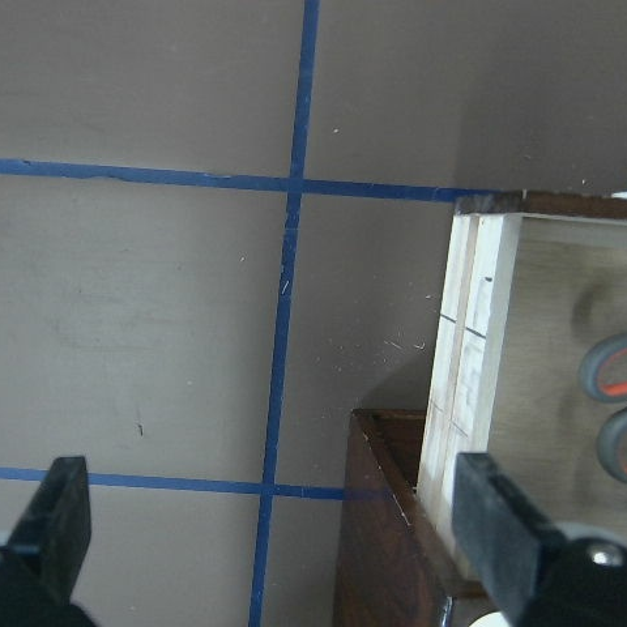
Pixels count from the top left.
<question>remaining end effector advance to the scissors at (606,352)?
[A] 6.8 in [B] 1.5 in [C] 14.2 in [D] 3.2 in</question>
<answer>[A] 6.8 in</answer>
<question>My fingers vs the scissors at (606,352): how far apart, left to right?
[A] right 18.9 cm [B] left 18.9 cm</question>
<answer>[A] right 18.9 cm</answer>
